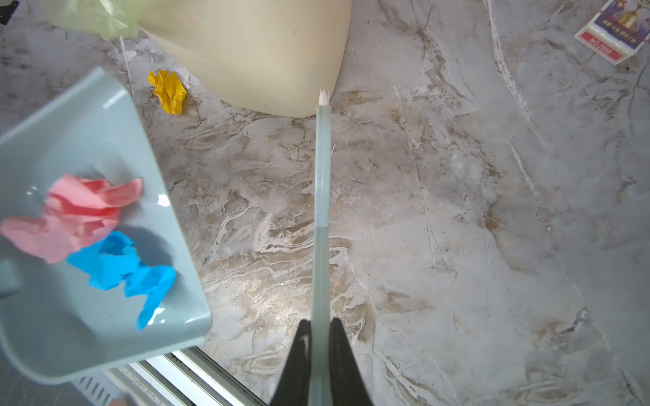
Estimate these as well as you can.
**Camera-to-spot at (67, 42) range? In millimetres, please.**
Approx. 384 millimetres

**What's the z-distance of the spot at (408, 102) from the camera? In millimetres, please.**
Approx. 306 millimetres

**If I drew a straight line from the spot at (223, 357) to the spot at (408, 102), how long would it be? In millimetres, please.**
Approx. 403 millimetres

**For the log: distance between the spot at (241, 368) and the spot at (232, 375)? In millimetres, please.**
Approx. 15 millimetres

